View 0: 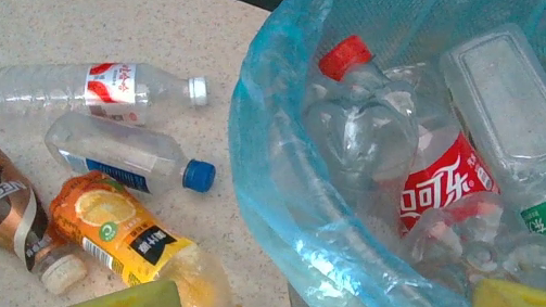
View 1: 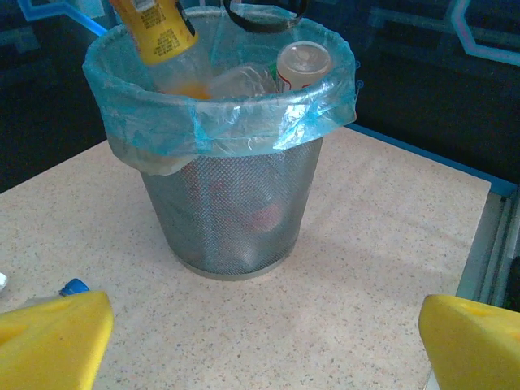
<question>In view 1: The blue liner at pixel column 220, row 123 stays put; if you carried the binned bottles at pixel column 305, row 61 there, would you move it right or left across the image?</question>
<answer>Left.</answer>
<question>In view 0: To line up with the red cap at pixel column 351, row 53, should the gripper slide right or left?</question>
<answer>Right.</answer>
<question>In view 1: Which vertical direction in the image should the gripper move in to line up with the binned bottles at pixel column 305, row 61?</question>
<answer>Up.</answer>
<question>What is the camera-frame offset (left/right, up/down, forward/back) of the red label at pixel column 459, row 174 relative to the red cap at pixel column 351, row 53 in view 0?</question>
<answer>Right by 6.1 centimetres / down by 6.7 centimetres / forward by 0.3 centimetres.</answer>
